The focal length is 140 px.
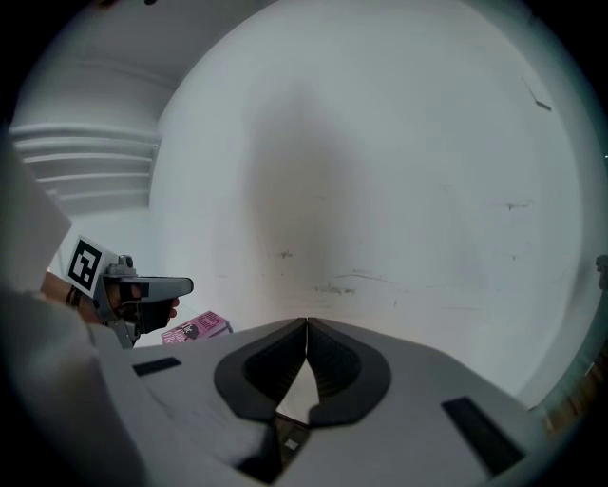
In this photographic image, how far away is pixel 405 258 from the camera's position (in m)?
0.223

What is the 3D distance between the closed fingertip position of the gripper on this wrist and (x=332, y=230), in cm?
19.2

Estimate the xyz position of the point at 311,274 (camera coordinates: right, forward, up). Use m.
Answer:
(0.011, 0.305, -0.063)

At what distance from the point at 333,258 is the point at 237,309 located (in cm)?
39.2

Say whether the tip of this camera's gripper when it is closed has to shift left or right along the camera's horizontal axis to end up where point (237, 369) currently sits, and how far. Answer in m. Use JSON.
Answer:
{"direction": "left", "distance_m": 0.019}

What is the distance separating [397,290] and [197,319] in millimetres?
722

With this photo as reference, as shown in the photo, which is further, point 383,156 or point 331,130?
point 331,130

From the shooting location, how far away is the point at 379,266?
9.61 inches

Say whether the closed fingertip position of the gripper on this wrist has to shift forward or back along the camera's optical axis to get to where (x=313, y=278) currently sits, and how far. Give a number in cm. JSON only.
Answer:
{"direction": "forward", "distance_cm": 19.7}

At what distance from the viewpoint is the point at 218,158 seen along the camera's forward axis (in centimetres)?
38.2

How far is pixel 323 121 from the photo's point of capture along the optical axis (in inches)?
9.40

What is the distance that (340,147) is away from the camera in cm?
23.7

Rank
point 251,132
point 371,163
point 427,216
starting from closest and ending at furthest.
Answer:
point 427,216 < point 371,163 < point 251,132

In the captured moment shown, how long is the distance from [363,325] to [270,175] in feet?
1.294

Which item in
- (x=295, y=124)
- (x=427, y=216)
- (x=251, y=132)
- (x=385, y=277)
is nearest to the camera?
(x=427, y=216)

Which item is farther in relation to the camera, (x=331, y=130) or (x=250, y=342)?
(x=331, y=130)

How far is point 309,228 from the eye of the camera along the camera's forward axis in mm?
290

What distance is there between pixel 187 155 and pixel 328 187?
685mm

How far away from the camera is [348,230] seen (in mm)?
258

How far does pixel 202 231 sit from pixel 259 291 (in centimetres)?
32.6

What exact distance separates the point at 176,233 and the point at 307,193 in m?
0.763

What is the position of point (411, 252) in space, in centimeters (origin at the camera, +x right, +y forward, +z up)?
(18.4, 21.7, -1.3)

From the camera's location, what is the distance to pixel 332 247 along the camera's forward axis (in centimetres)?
27.6

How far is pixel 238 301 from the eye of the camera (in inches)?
17.19

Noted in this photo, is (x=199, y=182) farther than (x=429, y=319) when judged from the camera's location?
Yes

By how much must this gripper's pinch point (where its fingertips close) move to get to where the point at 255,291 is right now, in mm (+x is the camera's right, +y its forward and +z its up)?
(-140, 285, -81)

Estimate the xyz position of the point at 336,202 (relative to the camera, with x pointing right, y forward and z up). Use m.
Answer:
(0.058, 0.259, 0.081)
